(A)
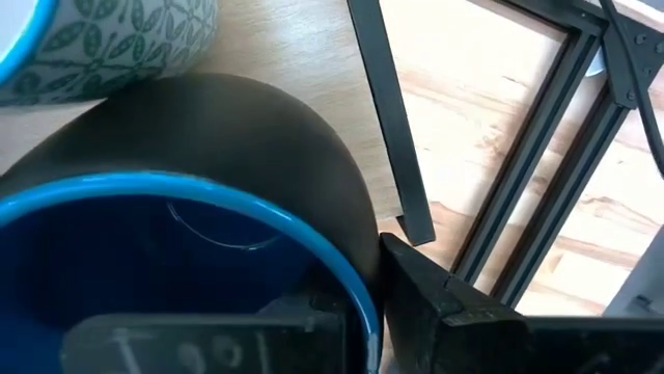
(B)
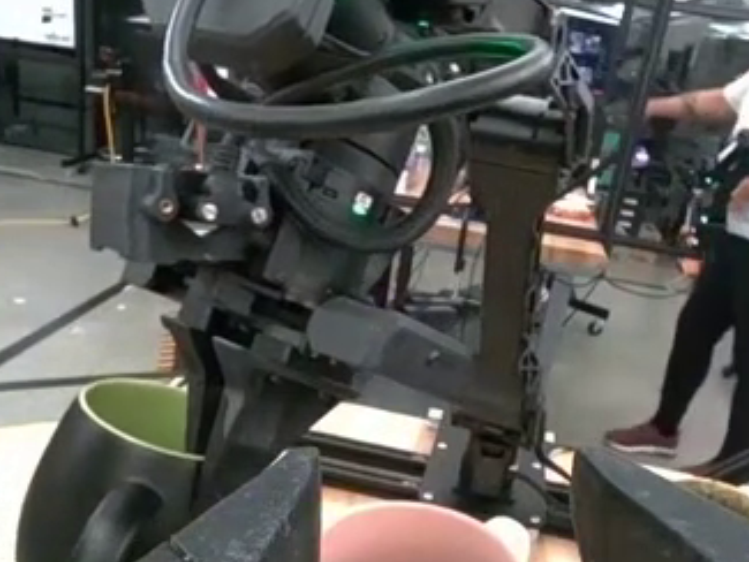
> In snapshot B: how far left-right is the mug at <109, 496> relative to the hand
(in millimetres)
124 mm to the left.
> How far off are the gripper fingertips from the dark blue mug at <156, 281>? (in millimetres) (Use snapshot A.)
85 mm.
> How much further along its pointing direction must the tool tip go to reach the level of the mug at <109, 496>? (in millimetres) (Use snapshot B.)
175 mm.
